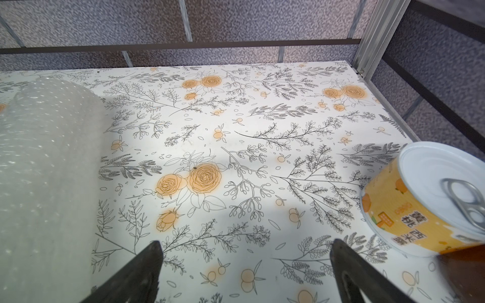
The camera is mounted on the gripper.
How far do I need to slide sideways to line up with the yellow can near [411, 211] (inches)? right 5.0 in
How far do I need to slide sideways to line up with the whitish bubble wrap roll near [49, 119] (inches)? left 7.7 in
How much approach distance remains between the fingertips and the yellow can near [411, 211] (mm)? 36 mm
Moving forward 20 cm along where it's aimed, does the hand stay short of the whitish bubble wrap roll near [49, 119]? no
